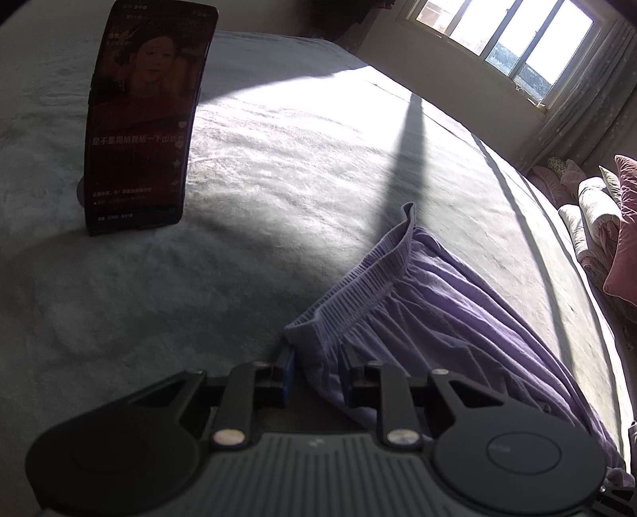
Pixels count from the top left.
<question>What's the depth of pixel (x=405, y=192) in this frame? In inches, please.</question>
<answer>About 15.0 in from the camera.</answer>
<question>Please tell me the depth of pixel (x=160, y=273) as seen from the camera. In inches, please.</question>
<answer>Maybe 6.7 in.</answer>
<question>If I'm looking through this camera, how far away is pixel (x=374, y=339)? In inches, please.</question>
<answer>Somewhere near 7.4 in.</answer>
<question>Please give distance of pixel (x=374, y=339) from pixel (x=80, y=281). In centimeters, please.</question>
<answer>Around 19.1 cm, point to point.</answer>
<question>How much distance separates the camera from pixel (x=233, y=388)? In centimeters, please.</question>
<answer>That's 8.3 cm.</answer>
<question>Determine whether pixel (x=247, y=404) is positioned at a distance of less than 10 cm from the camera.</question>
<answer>Yes.</answer>
